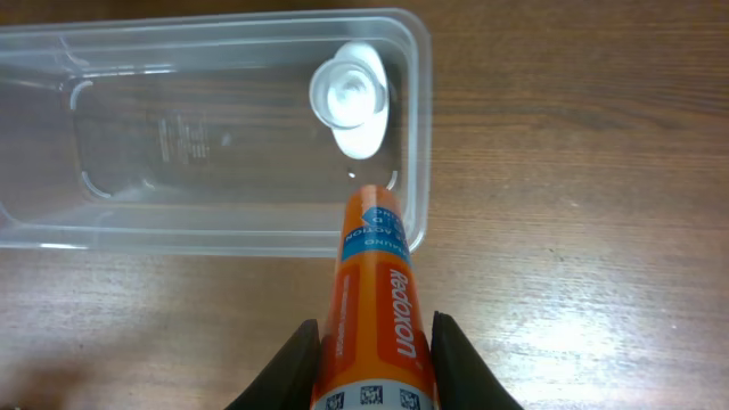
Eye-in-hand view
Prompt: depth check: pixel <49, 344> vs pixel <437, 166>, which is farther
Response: Pixel <49, 344>.

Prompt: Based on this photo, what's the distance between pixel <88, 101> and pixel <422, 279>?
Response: About 331 mm.

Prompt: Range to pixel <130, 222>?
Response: About 342 mm.

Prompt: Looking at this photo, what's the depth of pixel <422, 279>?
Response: About 320 mm.

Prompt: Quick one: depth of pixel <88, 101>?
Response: About 322 mm.

